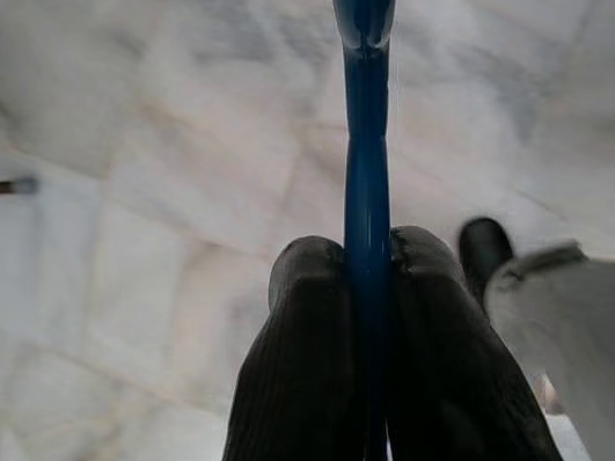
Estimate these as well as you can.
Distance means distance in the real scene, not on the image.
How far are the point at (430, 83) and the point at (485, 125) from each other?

8.9 centimeters

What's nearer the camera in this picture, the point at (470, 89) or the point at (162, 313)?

the point at (470, 89)

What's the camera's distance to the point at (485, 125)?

58.8 centimeters

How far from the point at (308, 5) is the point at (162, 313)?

48.2 centimeters

